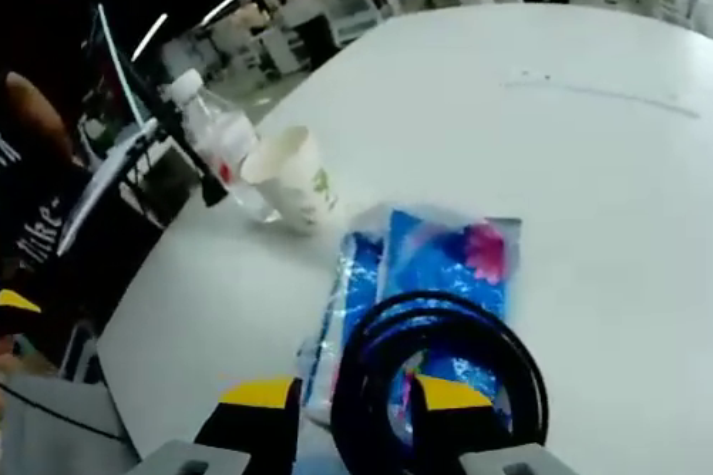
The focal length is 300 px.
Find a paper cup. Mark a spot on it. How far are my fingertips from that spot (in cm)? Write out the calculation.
Where the fingertips would meet: pixel (371, 356), depth: about 12.8 cm
Paper cup: pixel (282, 167), depth: about 21.8 cm
Forward = object depth - fingertip depth = 21.8 - 12.8 = 9.0 cm
Right of the fingertips: about -5.9 cm
Down from the fingertips: about -10.5 cm
Total distance = sqrt(forward^2 + right^2 + down^2) = sqrt(9.0^2 + (-5.9)^2 + (-10.5)^2) = 15.0 cm
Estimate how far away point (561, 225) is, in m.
0.178
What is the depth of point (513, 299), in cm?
16.5
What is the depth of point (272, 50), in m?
3.200
